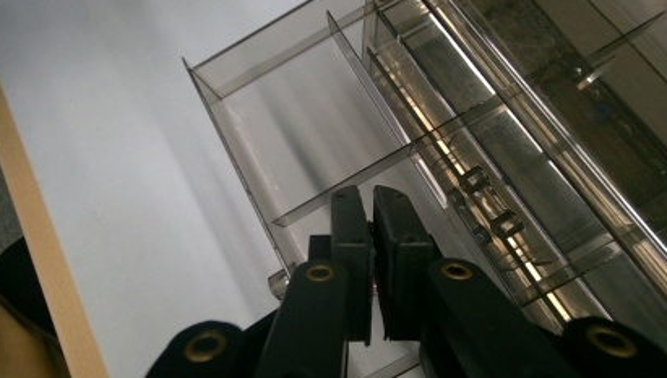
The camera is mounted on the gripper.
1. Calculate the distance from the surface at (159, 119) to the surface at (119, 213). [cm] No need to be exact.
7
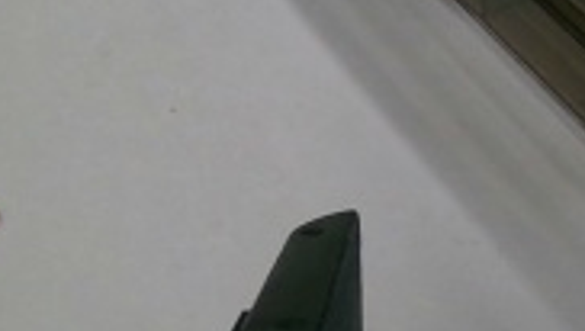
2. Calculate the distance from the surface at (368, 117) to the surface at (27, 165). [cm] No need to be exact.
11
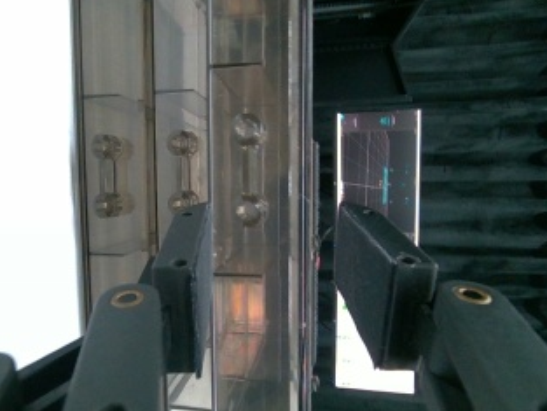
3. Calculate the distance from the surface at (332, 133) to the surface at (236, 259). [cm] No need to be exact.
149
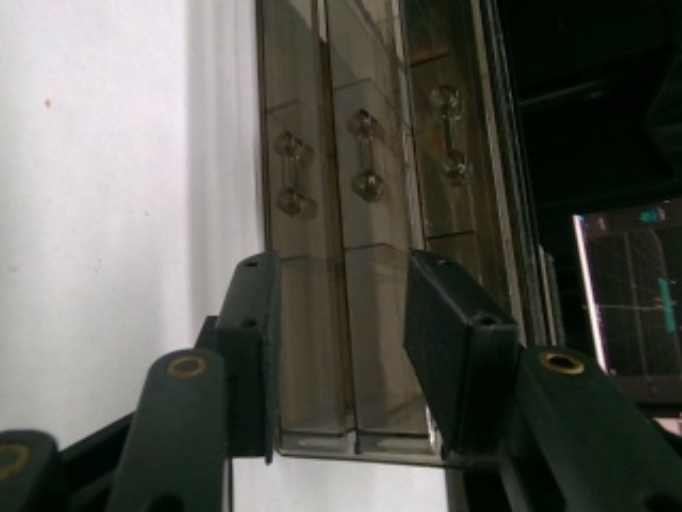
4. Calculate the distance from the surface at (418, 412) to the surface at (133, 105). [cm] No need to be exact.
15
